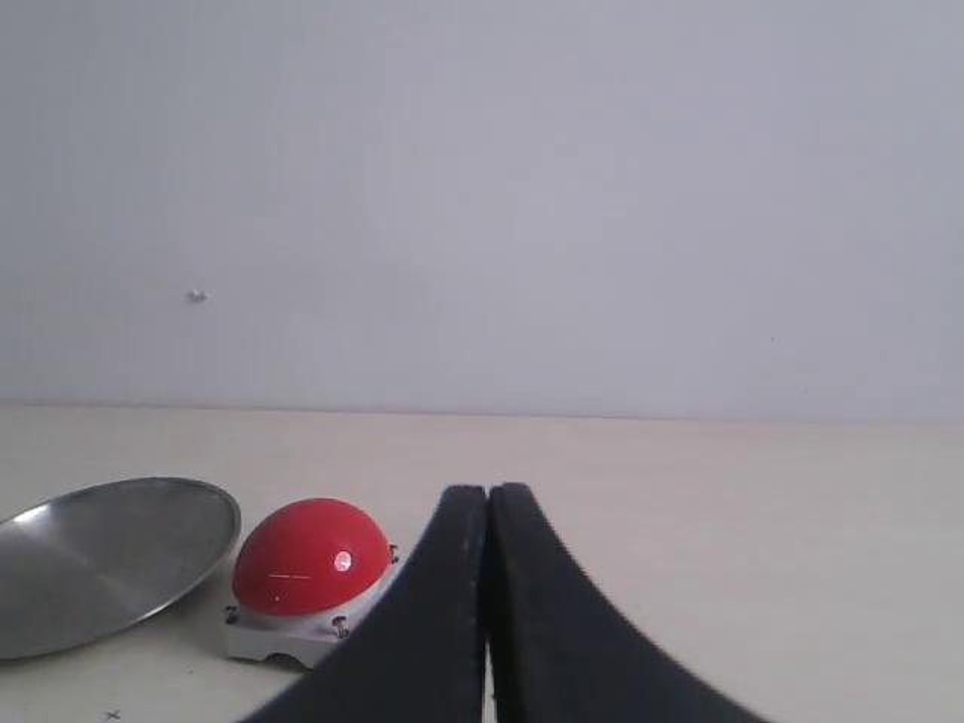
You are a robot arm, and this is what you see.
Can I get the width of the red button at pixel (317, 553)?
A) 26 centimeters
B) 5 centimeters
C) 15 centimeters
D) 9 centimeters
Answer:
D)
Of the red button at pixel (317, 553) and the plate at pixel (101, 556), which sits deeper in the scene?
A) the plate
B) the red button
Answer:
A)
